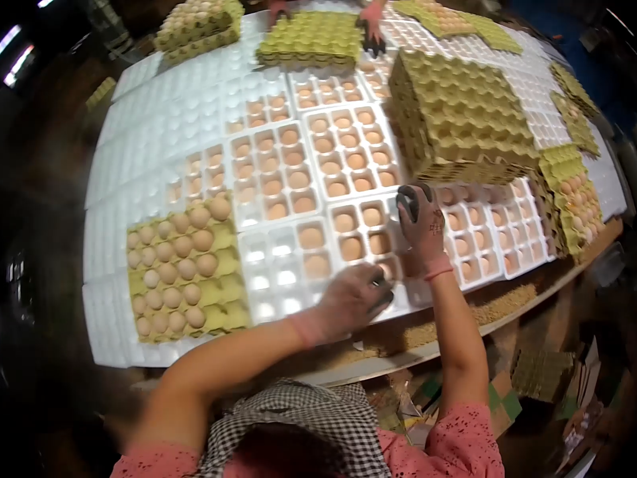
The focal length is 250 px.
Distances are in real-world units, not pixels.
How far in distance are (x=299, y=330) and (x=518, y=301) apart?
654 millimetres

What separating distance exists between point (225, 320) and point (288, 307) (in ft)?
0.445

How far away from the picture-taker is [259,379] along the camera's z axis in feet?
1.761

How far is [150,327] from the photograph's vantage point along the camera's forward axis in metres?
0.407

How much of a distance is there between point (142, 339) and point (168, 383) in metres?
0.313

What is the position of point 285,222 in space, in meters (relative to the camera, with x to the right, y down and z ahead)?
(-0.065, -0.033, 0.477)

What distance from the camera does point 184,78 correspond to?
619 mm

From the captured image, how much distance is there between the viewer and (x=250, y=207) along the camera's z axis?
534mm

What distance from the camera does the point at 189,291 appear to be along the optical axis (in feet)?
1.368

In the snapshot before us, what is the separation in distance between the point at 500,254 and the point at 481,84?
38.9cm

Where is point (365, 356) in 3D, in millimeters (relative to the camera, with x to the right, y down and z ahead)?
(128, 319, 600)

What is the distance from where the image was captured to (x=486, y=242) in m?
0.481

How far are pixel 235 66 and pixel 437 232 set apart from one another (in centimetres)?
75.4

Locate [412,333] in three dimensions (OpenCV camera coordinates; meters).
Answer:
(0.268, 0.270, 0.623)

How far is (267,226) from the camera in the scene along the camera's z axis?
0.479m

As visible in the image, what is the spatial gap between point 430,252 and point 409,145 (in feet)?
0.755

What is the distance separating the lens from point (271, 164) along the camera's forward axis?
56.4 centimetres

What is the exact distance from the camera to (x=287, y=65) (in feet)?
1.966
